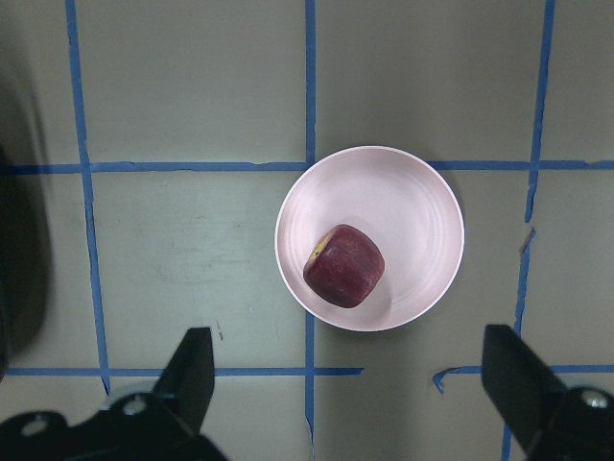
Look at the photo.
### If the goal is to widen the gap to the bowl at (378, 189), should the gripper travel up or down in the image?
Down

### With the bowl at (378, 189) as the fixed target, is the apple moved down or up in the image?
Up

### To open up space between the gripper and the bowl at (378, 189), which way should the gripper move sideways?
Left

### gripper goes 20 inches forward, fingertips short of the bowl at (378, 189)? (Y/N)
N

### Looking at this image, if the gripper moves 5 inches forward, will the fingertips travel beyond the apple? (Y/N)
N

